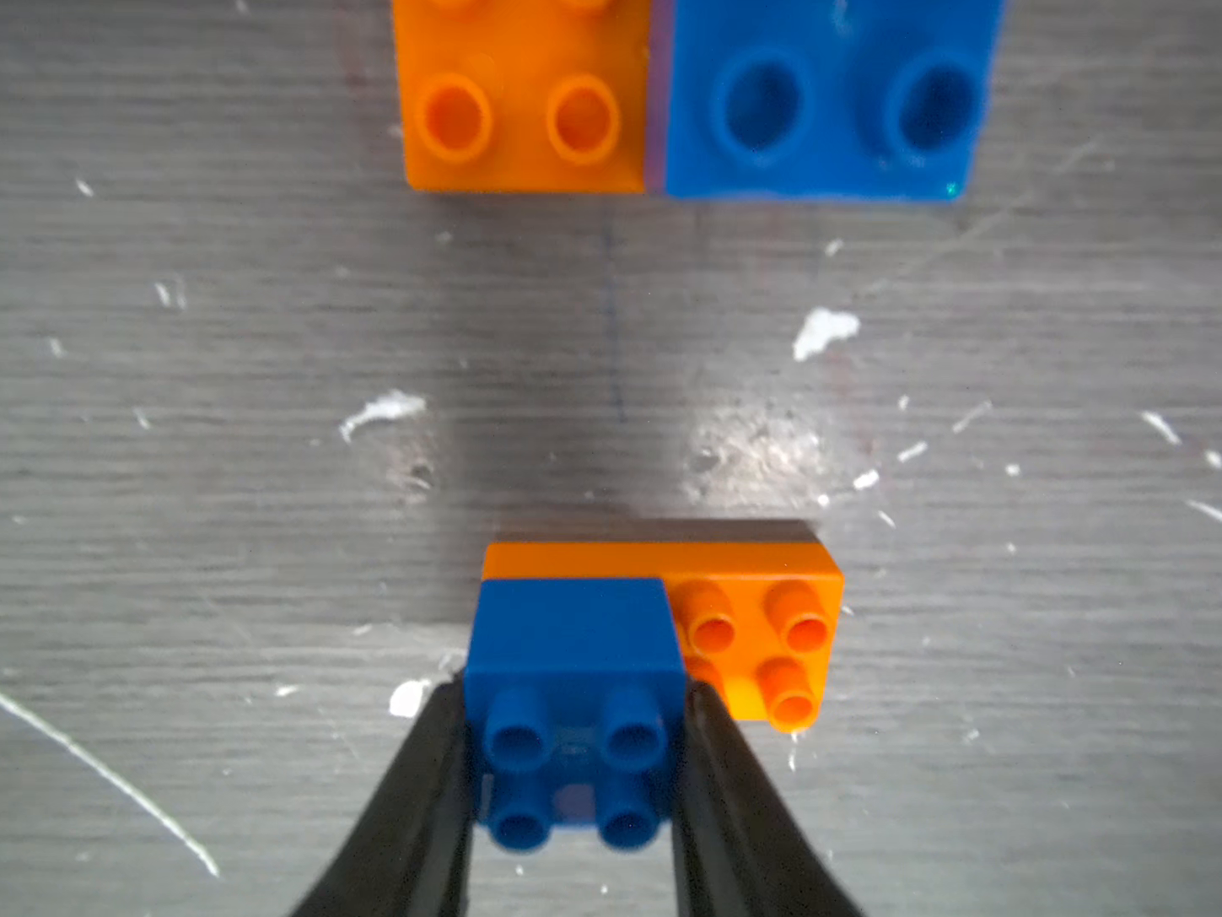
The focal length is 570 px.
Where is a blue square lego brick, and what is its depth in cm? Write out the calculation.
Pixel: (573, 671)
Edge pixels: (466, 715), (681, 714)
Size in pixels = sqrt((681 - 466)^2 + (715 - 714)^2) = 215 px
True size: about 2.9 cm
Distance from the camera = focal length * true size / size in pixels = 570 * 2.9 / 215 = 7.7 cm
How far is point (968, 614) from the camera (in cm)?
11.0
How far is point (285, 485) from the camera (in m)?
0.098
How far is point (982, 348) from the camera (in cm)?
9.2
